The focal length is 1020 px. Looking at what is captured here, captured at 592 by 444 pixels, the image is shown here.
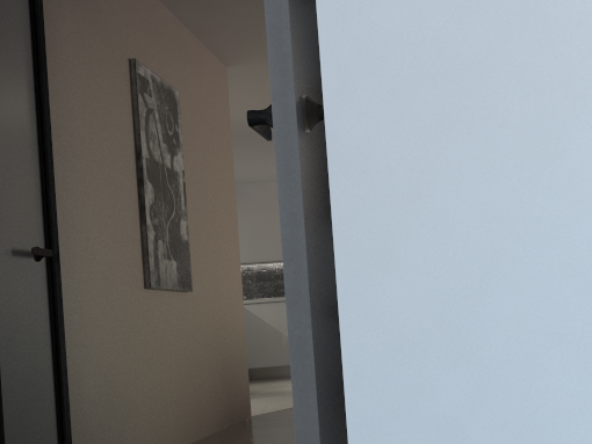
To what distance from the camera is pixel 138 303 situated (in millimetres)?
5139

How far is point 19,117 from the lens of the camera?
414 cm

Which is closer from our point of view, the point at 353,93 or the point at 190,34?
the point at 353,93

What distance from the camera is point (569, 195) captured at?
3.37 feet

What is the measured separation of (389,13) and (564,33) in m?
0.18

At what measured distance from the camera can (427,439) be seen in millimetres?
1029

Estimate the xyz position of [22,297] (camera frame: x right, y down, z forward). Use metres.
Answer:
(-1.02, 0.29, 4.00)

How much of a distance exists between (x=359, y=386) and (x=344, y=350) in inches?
1.6

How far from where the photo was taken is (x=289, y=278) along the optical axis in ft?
5.49

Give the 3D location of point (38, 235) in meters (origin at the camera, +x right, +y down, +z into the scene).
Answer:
(-1.00, 0.06, 4.19)

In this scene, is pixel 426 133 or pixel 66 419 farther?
pixel 66 419

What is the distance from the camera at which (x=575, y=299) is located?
1.02 metres

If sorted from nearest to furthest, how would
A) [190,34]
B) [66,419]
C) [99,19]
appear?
1. [66,419]
2. [99,19]
3. [190,34]

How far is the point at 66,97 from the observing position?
14.8 feet

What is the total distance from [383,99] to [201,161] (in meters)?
5.56

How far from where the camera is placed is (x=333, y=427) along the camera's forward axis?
178 centimetres

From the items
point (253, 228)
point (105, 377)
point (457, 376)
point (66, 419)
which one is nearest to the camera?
point (457, 376)

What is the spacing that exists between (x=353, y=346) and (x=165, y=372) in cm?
450

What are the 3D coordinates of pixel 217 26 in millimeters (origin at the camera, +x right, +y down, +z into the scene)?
(-466, -1203, 6526)

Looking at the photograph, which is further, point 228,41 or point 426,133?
point 228,41

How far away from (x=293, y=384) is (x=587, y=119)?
787 mm

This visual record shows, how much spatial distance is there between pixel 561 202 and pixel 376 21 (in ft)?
0.88

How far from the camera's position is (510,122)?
105 cm
